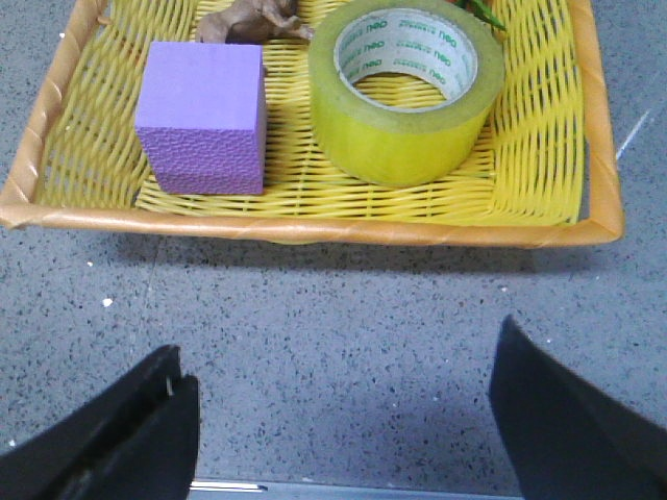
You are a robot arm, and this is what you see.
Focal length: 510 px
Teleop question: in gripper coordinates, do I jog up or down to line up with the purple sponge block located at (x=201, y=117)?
In the gripper's own frame, pointing straight at the purple sponge block located at (x=201, y=117) requires the gripper to move up.
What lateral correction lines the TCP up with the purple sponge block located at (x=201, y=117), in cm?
Roughly 6.8 centimetres left for the purple sponge block located at (x=201, y=117).
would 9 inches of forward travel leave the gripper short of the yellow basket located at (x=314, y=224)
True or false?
False.
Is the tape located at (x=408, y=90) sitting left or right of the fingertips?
From what I can see, right.
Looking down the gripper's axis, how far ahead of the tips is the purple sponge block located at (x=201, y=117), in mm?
162 millimetres from the fingertips.
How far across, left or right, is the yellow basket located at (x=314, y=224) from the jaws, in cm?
Best guess: 1.1 centimetres left.
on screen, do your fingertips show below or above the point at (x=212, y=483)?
In the photo, the fingertips are above the point at (x=212, y=483).
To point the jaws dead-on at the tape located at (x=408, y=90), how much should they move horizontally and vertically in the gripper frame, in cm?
To line the gripper up with the tape located at (x=408, y=90) in its own frame, it should move 4.8 centimetres right and 4.2 centimetres up.
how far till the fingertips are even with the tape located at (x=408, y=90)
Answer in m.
The tape located at (x=408, y=90): 0.266 metres.
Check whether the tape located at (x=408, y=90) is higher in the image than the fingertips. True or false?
True.
